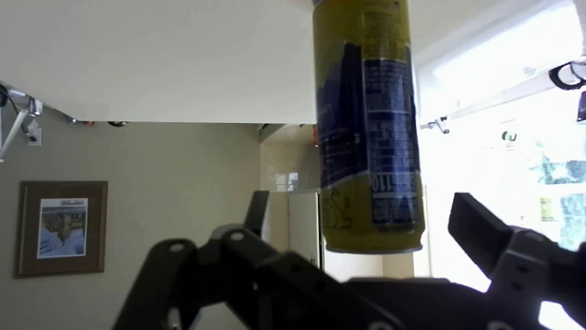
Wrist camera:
<question>camera distance: pixel (112, 296) less than the can near (368, 128)? Yes or no?</question>
<answer>no</answer>
<question>Distance of pixel (184, 151) relative to pixel (380, 99) in feet?</question>
<answer>8.1</answer>
<question>Is pixel (380, 99) in excess of 0.3ft from the lens? Yes or no?</question>
<answer>yes</answer>
<question>Please report the distance between the lens and pixel (13, 248). (Unit: feet)</question>
<answer>7.0</answer>
<question>How far away from the viewer does pixel (7, 128) sit in feet?</question>
<answer>7.1</answer>
<question>What's the depth to pixel (30, 248) in feet?</question>
<answer>7.1</answer>
<question>Tell me if pixel (82, 68) is nearer to the camera than 1.8ft. Yes or no?</question>
<answer>yes</answer>
